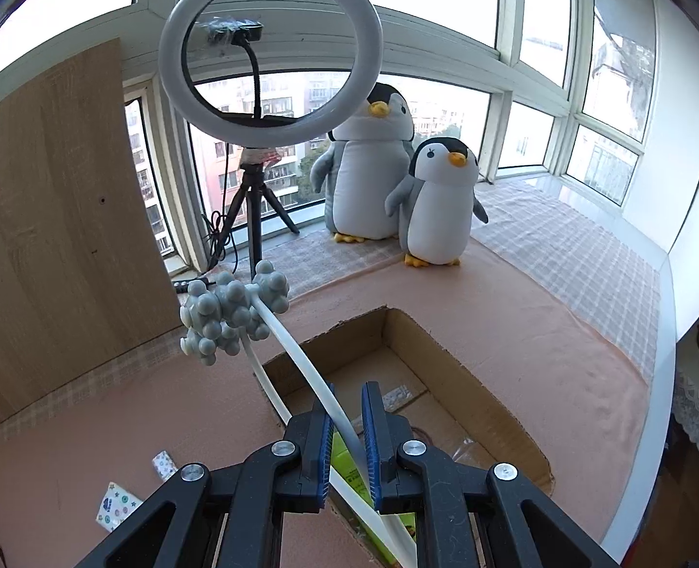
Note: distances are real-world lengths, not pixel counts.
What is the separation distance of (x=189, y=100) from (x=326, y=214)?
32.9 centimetres

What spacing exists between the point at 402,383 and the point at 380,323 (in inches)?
2.88

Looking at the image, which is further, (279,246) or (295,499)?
(279,246)

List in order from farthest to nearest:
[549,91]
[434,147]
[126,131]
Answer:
1. [549,91]
2. [434,147]
3. [126,131]

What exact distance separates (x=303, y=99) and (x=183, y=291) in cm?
38.4

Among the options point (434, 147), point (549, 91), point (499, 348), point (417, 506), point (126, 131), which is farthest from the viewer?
point (549, 91)

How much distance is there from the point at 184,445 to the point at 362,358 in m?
0.229

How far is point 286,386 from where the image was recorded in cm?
29.5

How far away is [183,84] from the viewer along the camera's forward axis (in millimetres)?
258

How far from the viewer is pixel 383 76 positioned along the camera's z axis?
1.698 feet

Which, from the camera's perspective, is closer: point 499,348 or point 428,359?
point 428,359

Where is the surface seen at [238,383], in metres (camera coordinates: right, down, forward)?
(-0.129, 0.114, 0.314)

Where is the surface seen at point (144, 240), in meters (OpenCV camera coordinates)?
(-0.255, -0.060, 0.306)

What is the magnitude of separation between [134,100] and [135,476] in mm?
489

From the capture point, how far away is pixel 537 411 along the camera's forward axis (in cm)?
28.9

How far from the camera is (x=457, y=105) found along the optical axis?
27.07 inches

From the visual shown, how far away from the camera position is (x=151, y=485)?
204mm

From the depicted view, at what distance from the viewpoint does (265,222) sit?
0.562 metres

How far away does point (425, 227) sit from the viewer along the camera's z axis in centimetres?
44.4

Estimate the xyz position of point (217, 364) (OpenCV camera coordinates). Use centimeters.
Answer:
(-16.3, 9.6, 33.2)

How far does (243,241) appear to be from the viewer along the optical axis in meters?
0.520

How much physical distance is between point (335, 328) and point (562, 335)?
1.205 ft

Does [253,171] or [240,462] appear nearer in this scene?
[240,462]
